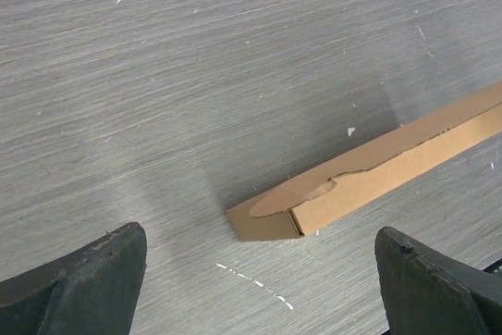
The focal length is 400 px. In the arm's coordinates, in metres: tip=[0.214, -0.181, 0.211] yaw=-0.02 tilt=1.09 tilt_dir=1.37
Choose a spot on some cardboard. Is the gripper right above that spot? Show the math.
Cardboard: at (291, 210)
Where the gripper would land: (185, 248)
Offset right in the image: about 0.041 m
Offset up in the image: about 0.018 m
Image right, in the arm's axes = (cos(yaw), sin(yaw)) = (cos(-0.02), sin(-0.02)) = (1.000, -0.020)
Image up, in the arm's axes = (-sin(yaw), cos(yaw)) = (0.020, 1.000)
Move = offset right * image right + offset up * image up = 0.041 * (1.000, -0.020) + 0.018 * (0.020, 1.000) = (0.041, 0.017) m
Target = tip + move = (0.214, -0.181) + (0.041, 0.017) = (0.255, -0.164) m
Length of the move = sqrt(0.041^2 + 0.017^2) = 0.044 m
Lined up (within 0.02 m)? 0.044 >= 0.02, so no
